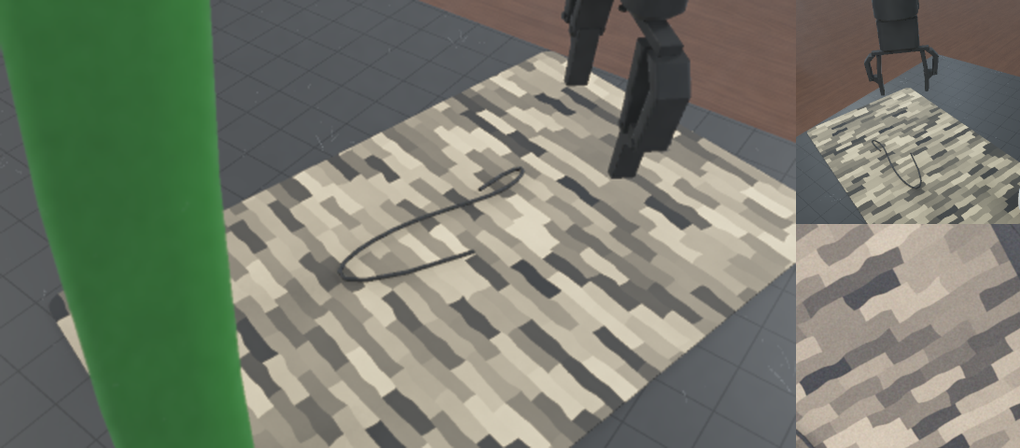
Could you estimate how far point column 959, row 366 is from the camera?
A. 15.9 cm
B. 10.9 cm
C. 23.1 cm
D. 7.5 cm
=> C
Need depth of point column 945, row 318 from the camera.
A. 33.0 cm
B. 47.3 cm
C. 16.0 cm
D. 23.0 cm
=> D
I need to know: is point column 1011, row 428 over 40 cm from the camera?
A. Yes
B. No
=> B
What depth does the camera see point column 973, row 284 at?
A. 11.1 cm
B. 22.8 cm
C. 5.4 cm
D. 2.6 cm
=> B
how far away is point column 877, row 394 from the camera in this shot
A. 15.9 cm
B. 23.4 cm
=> B
